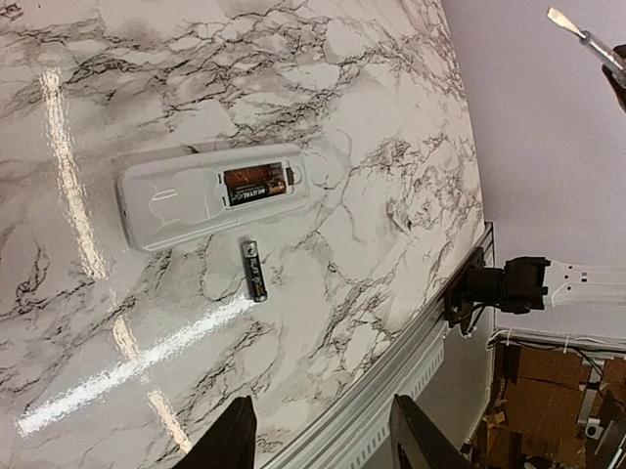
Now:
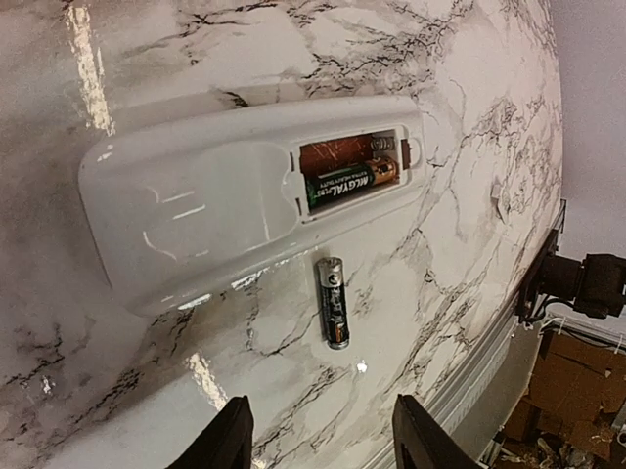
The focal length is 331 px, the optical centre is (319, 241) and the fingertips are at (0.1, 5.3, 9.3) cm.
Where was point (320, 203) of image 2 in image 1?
[237, 202]
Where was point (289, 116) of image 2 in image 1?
[218, 157]
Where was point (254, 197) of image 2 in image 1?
[201, 195]
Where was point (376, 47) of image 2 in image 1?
[275, 115]
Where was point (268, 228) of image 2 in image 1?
[208, 210]
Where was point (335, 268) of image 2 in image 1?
[251, 244]
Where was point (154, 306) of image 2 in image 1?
[152, 245]
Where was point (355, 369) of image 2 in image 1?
[279, 328]
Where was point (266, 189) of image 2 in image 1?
[207, 191]
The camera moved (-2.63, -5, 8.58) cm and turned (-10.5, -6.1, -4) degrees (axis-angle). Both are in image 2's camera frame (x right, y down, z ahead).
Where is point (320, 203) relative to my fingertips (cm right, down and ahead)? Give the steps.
In image 1: (237, 202)
Lens distortion: small
Corrected for the turn = (237, 202) rotated by (10.5, 6.1, 4) degrees = (276, 135)
Shift in y = 135 - 203 = -68 px
Pixels from centre = 135 - 241 = -106 px
Depth = (focal length * move down - pixels from centre * move ahead) / shift = (331 * (-5) - (-106) * 8.58) / (-68) = (-1655 - (-909.48)) / (-68) = -745.52 / (-68) = 11.0 cm
Right of the camera = (x - centre x) * depth / focal length = (320 - 319) * 11.0 / 331 = 0.0 cm
Down from the camera = (y - centre y) * depth / focal length = (203 - 241) * 11.0 / 331 = -1.3 cm
From the fingertips = (right, down, depth) - fingertips = (0.0, -1.3, 11.0) - (0.1, 5.3, 9.3) = (-0.1, -6.6, 1.7) cm
Between the fingers? no
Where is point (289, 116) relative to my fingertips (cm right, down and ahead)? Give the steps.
In image 1: (218, 157)
Lens distortion: too large to triangulate
Depth by eye: about 9.3 cm
Right of the camera: about -0.9 cm
Down from the camera: about -3.7 cm
From the fingertips = (right, down, depth) - fingertips = (-0.9, -3.7, 9.3) - (0.1, 5.3, 9.3) = (-1.0, -9.0, 0.0) cm
Between the fingers? no
